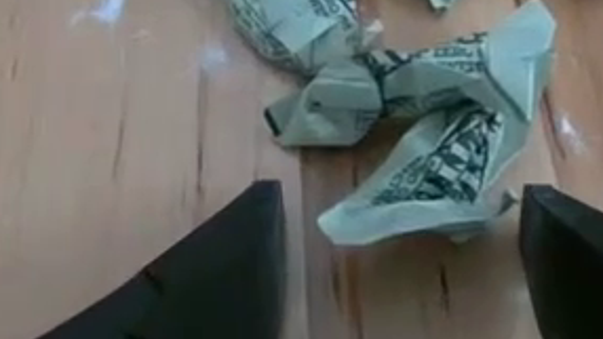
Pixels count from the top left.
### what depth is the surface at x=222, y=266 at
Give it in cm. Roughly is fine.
About 8 cm.

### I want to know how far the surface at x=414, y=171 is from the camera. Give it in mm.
About 104 mm.

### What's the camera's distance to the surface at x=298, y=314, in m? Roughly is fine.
About 0.11 m.

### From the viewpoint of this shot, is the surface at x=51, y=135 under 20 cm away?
Yes.

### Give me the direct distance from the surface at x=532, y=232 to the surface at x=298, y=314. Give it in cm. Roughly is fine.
About 4 cm.

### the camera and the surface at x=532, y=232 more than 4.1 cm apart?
Yes.

